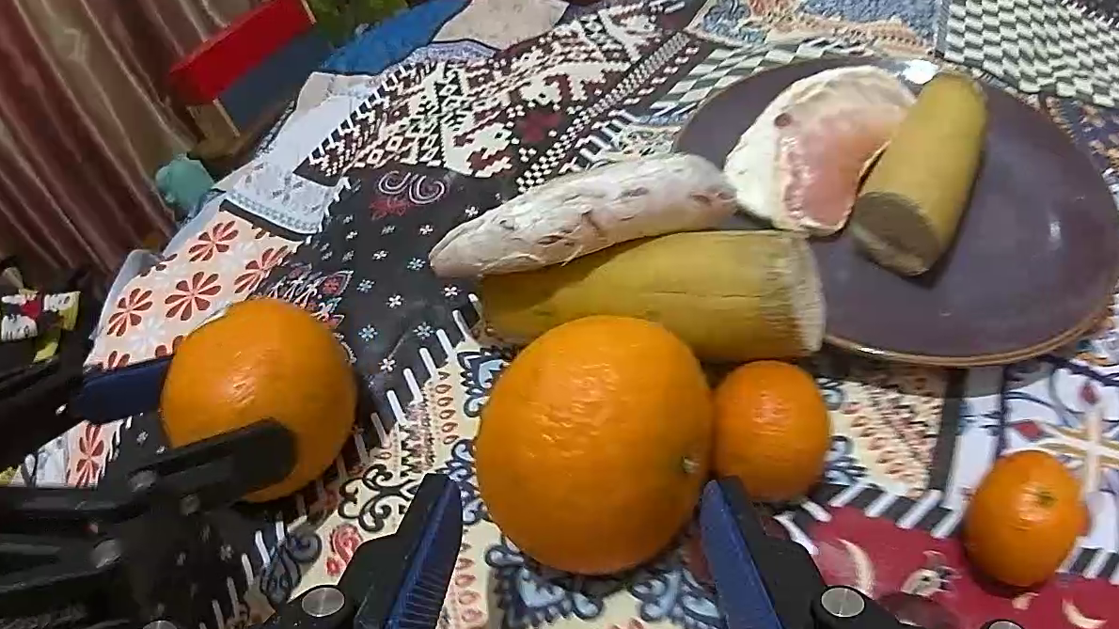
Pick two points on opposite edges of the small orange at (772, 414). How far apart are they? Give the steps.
True span ≈ 3.5 cm
Edge pixels: (770, 500), (774, 361)
Apparent span = √((774 − 770)² + (500 − 361)²) = 139 px
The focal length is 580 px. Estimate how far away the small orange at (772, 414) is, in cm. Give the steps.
Depth = focal length × true span ÷ apparent span = 580 × 3.5 ÷ 139 = 14.6 cm
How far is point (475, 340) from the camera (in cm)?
20.7
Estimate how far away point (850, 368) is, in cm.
16.5
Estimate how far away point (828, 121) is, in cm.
21.2
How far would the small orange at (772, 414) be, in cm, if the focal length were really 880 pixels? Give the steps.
Depth = focal length × true span ÷ apparent span = 880 × 3.5 ÷ 139 = 22.2 cm
